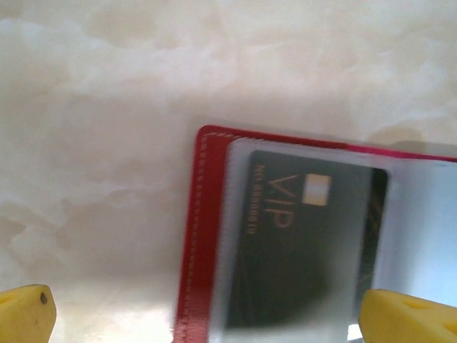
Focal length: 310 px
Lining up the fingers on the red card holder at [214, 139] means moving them 0.2 cm to the right and 3.8 cm up.
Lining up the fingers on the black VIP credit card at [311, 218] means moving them 4.0 cm to the right and 1.1 cm up.
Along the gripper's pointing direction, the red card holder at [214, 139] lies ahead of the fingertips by 4.6 cm.
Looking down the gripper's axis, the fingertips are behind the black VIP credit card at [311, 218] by 3.2 cm.
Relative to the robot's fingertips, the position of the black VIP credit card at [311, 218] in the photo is higher.
